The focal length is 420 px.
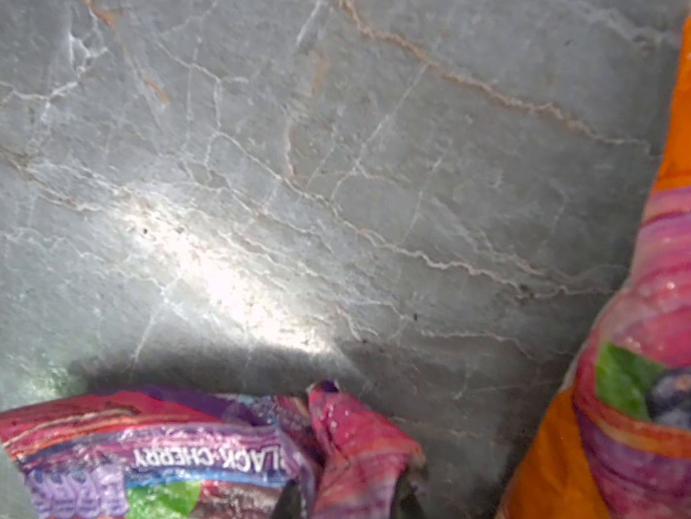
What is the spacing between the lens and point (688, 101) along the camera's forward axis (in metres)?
0.07

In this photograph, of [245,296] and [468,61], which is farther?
[245,296]

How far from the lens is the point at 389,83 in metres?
0.09

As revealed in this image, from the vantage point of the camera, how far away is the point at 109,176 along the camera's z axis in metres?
0.11

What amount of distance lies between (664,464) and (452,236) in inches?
2.14

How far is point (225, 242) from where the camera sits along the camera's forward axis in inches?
4.19

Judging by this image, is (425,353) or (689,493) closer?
(689,493)

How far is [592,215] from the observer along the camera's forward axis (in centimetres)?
9.0

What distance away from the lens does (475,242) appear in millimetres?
96

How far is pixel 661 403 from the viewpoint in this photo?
0.239 ft

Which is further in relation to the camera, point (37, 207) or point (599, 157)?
point (37, 207)

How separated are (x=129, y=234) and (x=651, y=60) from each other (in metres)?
0.12

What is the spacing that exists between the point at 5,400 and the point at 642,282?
0.17 meters

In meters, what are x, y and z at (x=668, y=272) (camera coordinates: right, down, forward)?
(0.053, 0.002, 0.070)

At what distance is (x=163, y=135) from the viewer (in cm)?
10.2

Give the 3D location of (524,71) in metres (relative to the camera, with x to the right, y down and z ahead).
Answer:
(0.036, -0.035, 0.085)

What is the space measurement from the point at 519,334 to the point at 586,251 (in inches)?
0.88

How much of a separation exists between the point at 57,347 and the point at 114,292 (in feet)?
0.09

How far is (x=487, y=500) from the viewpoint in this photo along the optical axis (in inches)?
4.38

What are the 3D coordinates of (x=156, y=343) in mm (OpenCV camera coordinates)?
(-52, 22, 118)

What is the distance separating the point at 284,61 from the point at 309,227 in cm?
3.5
